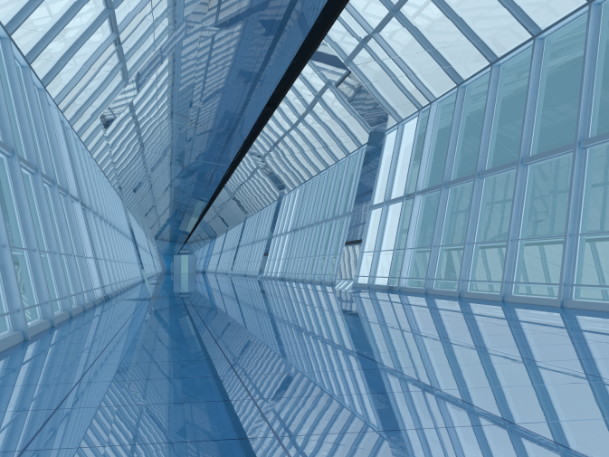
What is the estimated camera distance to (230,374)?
5.51 meters

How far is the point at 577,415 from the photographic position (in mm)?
3855

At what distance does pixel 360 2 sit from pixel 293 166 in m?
19.8

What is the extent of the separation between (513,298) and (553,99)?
26125 mm

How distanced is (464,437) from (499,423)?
34 cm

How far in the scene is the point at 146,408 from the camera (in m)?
4.28

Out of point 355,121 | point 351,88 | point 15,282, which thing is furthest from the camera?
point 355,121

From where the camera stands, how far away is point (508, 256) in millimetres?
13683

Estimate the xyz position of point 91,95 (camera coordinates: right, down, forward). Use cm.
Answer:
(-462, -276, 1644)

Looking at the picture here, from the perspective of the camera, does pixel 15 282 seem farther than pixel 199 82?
No

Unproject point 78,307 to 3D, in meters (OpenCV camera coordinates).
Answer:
(-3.83, 1.28, 13.76)

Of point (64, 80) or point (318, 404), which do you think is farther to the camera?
point (64, 80)

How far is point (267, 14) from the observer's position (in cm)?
945

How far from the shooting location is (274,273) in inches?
1529

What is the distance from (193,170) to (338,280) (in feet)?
25.0

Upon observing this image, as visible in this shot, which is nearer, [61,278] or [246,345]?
[246,345]

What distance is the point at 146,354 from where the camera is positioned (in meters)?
6.87

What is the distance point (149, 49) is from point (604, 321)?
24.1 ft

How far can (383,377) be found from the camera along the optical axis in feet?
17.0

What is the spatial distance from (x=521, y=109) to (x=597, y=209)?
17.5 feet

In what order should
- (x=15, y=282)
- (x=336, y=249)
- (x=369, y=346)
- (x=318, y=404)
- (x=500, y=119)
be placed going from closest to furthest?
(x=318, y=404)
(x=369, y=346)
(x=15, y=282)
(x=500, y=119)
(x=336, y=249)

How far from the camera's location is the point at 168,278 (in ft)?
189

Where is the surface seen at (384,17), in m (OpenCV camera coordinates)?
(1.08, -2.70, 9.92)
